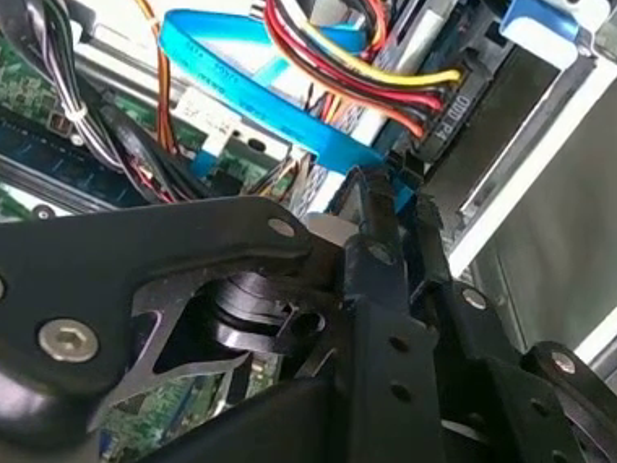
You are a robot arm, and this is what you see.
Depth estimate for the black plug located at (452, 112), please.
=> 15.0 cm
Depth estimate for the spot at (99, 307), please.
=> 7.6 cm
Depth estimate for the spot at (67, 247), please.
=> 8.3 cm
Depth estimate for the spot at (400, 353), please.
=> 8.8 cm
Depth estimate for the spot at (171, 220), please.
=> 9.8 cm
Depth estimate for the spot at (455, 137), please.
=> 15.5 cm
